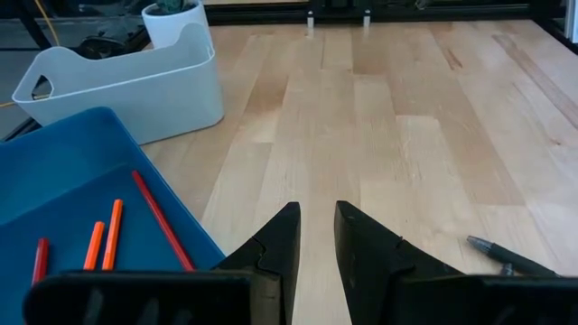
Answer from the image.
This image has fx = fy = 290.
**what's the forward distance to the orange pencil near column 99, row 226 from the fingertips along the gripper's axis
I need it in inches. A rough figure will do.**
5 in

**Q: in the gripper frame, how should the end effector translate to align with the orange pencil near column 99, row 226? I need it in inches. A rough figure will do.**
left by 7 in, then down by 3 in

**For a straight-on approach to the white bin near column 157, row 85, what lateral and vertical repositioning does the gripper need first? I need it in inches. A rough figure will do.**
left by 6 in, then up by 1 in

